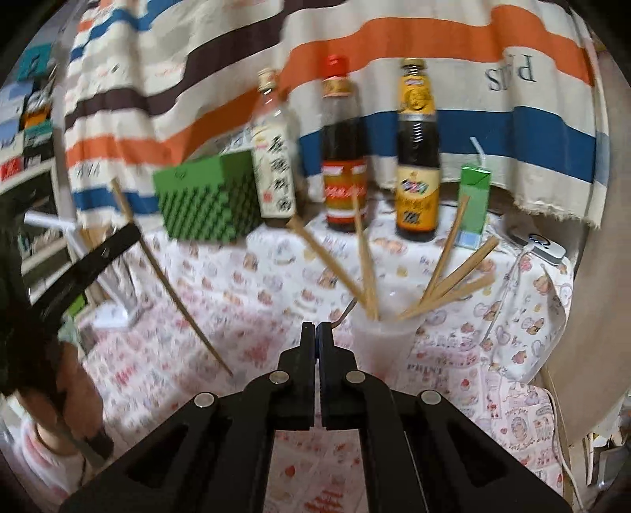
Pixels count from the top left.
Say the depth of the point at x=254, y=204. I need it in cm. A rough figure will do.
The point at x=254, y=204 sits about 38 cm away.

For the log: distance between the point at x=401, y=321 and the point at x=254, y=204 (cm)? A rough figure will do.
Best guess: 28 cm.

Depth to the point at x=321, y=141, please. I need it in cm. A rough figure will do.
Estimated at 30 cm.

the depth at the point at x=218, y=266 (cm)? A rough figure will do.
It's roughly 42 cm from the lens.

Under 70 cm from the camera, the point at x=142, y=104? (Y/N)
Y

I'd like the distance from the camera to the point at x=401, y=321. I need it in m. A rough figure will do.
Approximately 0.24 m.

